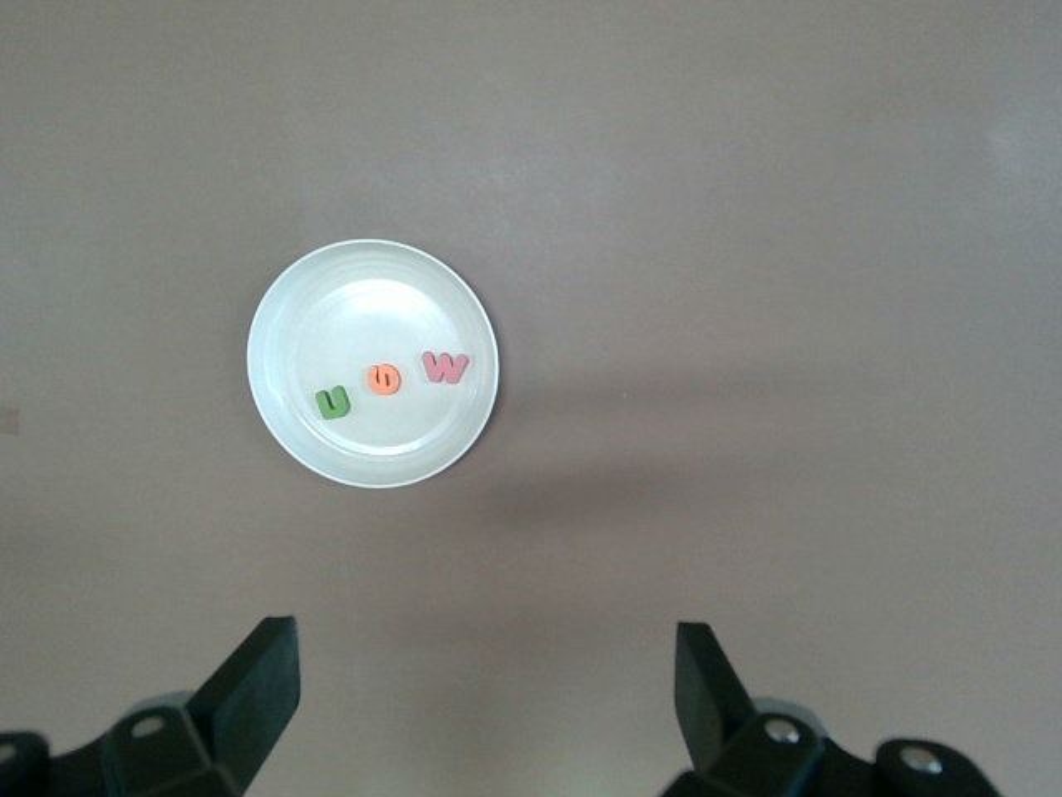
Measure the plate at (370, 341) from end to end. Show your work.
Actual span ≈ 20.0 cm
Edges: (373, 239), (373, 487)
Span in pixels = 487 - 239 = 248 px
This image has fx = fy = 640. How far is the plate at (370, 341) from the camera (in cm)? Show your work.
Distance = focal length * actual span / span in pixels = 640 * 20.0 / 248 = 51.6 cm
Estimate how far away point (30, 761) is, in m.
0.098
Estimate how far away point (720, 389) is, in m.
0.535
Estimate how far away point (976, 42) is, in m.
0.488
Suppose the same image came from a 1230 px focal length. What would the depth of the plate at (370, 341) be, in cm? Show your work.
Distance = focal length * actual span / span in pixels = 1230 * 20.0 / 248 = 99.2 cm
